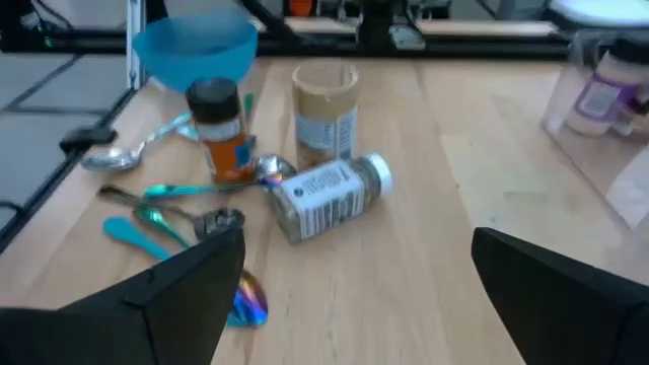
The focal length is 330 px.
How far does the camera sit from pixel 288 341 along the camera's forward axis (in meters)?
0.233

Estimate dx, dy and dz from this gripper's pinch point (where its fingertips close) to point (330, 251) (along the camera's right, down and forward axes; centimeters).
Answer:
(-0.7, 4.1, 17.6)

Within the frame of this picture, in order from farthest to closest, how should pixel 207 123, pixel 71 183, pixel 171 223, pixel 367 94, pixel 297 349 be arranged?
pixel 367 94 → pixel 71 183 → pixel 171 223 → pixel 207 123 → pixel 297 349

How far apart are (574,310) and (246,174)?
0.294 m

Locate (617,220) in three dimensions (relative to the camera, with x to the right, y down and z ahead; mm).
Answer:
(280, 36, 311)

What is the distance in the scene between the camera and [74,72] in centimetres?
221.6

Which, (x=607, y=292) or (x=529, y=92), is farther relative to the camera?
(x=529, y=92)

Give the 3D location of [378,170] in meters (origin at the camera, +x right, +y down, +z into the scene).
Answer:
(0.048, -0.012, 0.298)

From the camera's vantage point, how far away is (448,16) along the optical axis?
197.5cm

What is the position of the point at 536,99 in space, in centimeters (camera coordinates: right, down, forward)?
(30.3, -12.0, 46.5)

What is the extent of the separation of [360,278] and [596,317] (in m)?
0.212

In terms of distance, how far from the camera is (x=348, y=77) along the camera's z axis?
0.282 metres

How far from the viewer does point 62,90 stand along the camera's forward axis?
204.3 centimetres

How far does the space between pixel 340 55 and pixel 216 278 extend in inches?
20.55

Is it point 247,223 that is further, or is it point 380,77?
point 380,77

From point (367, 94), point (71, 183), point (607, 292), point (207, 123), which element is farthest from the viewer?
point (367, 94)

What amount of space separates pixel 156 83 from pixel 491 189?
0.478 meters

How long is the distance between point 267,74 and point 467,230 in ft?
1.220

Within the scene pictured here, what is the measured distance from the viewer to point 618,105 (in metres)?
0.366

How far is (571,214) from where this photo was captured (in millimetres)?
317

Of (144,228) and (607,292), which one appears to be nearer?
(607,292)

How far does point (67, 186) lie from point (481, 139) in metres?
0.468

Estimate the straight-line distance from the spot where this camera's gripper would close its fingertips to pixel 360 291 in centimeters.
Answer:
16.6

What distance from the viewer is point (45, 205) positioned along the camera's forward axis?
12.59 inches

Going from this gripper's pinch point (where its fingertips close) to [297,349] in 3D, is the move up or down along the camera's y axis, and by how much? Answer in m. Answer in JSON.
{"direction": "down", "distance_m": 0.098}

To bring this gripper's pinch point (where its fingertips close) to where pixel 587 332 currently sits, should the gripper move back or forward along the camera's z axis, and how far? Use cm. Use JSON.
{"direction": "back", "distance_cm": 4.4}

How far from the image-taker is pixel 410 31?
56.3 cm
